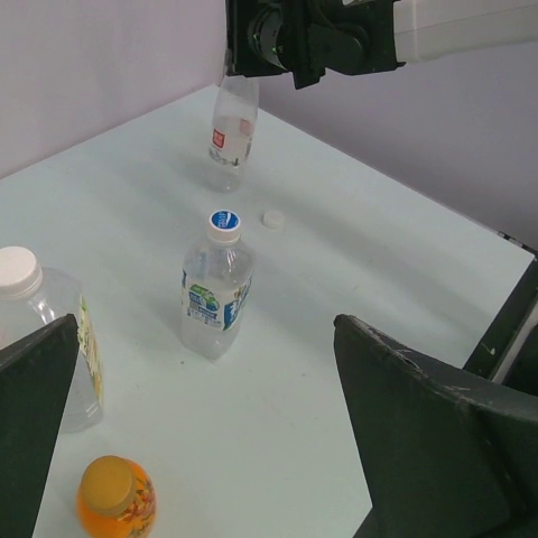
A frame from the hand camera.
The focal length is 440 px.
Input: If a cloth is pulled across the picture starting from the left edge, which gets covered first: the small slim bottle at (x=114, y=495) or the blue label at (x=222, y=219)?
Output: the small slim bottle
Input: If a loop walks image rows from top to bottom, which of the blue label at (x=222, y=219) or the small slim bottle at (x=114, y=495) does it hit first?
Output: the blue label
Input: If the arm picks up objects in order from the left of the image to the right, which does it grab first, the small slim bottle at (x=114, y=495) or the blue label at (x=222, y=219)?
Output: the small slim bottle
